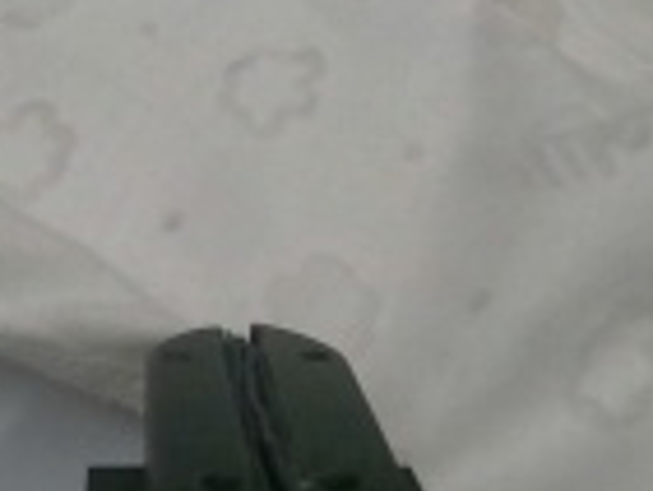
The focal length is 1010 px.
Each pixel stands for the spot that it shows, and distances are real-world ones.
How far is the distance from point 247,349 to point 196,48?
5.8 cm

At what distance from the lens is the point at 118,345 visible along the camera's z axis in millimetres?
97

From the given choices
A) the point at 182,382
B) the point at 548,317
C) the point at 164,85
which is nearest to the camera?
the point at 182,382

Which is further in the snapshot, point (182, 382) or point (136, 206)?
point (136, 206)

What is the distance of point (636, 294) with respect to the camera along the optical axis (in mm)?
120

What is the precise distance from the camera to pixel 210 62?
140 mm

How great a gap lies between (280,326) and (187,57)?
0.158ft

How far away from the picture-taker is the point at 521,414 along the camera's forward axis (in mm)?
105

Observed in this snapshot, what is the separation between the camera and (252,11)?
148 millimetres

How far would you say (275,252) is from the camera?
0.117 metres

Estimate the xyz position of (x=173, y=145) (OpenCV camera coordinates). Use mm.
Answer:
(-19, -12, 127)

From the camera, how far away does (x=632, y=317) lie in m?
0.117

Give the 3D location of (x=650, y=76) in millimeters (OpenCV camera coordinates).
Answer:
(46, -24, 160)

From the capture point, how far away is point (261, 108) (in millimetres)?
134

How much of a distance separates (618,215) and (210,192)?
0.047m

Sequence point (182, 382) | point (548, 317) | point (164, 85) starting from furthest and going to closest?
point (164, 85), point (548, 317), point (182, 382)

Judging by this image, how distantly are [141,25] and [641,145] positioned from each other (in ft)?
0.221

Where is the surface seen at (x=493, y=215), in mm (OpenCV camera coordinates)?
(19, -3, 125)

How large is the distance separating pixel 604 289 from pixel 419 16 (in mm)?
54

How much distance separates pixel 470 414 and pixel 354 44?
0.063m

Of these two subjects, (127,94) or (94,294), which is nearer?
(94,294)

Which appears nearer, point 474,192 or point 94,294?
point 94,294

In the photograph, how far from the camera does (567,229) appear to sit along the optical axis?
0.123 m
